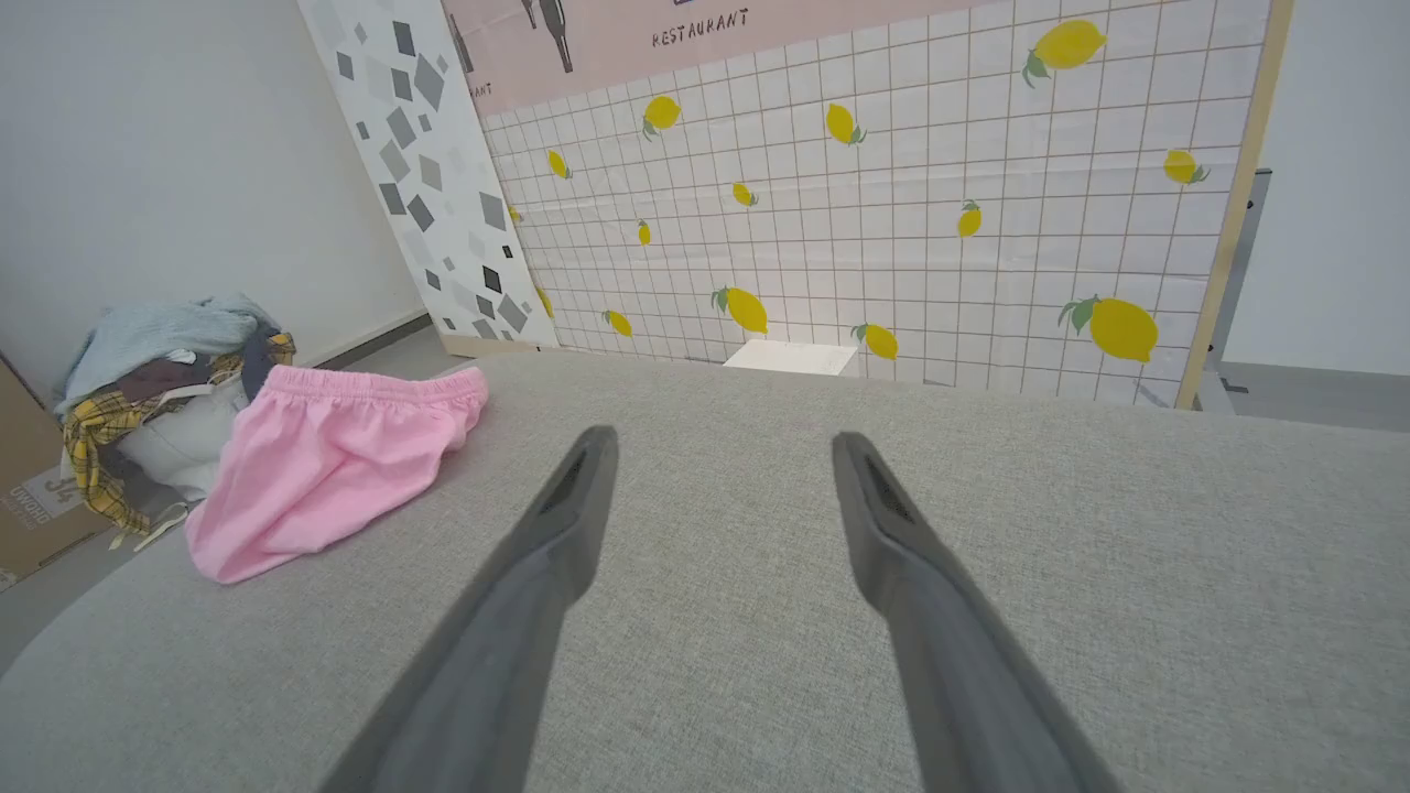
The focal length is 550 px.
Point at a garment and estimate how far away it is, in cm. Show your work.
Position in the image: (329, 463)
Endpoints: (286, 365), (367, 524)
Span in the image = √((367 - 286)² + (524 - 365)²) = 178 px
Actual span ≈ 11.7 cm
Distance = focal length × actual span / span in the image = 550 × 11.7 / 178 = 36.2 cm
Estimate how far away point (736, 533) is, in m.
0.29
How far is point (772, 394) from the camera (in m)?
0.43
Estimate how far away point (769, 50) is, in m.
0.78
